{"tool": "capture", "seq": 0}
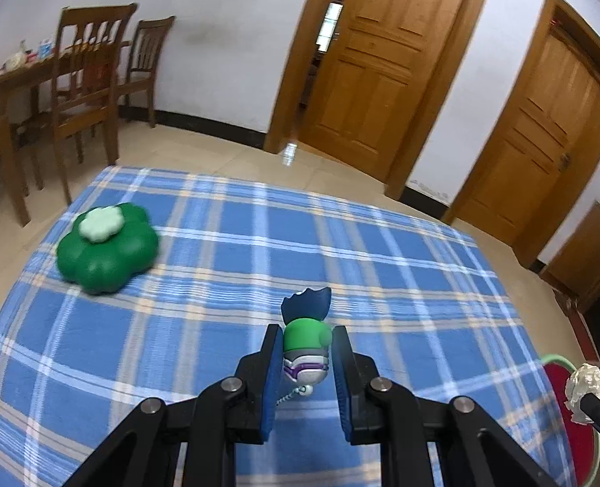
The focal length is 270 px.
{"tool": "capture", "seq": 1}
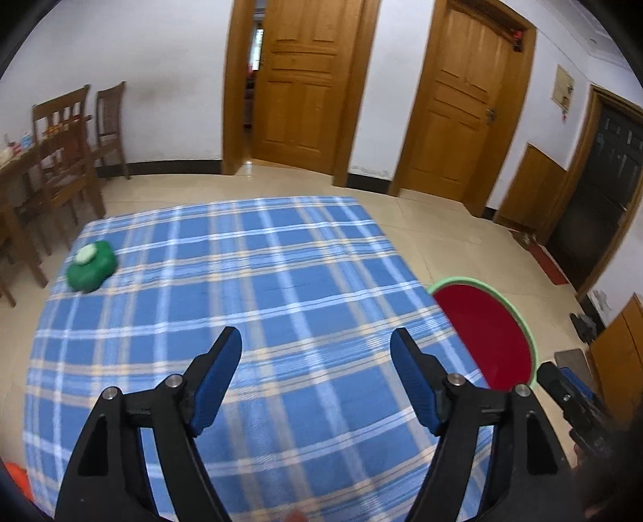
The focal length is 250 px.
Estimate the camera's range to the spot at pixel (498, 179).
Approx. 1699 mm
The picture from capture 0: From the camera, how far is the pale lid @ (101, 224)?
Approx. 169 mm
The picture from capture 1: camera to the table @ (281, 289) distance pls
Approx. 291 mm
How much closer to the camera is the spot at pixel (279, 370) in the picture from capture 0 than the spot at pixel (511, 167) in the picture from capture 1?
1494 mm
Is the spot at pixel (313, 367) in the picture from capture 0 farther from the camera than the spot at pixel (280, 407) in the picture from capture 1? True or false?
False
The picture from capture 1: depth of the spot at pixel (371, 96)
Approx. 1369 mm
